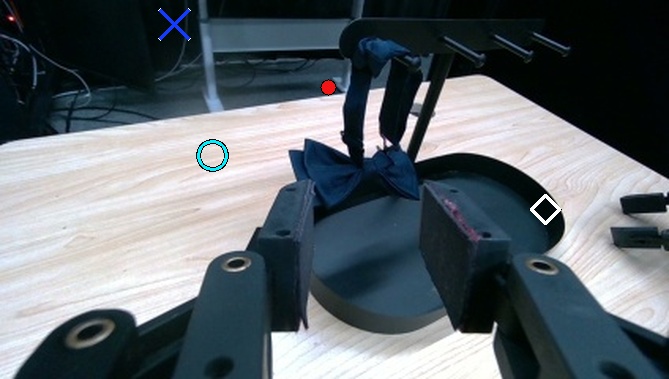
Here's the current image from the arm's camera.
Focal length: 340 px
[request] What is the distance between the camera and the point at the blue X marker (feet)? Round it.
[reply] Relative to the camera, the point at the blue X marker sits at a depth of 6 ft.
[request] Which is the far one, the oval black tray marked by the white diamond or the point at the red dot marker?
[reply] Of the two, the oval black tray marked by the white diamond and the point at the red dot marker, the farther is the point at the red dot marker.
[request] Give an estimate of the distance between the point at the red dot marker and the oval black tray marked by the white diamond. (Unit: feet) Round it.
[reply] A straight line from the point at the red dot marker to the oval black tray marked by the white diamond would be 6 ft long.
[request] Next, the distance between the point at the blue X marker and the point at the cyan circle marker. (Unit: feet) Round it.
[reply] The actual distance between the point at the blue X marker and the point at the cyan circle marker is close to 6 ft.
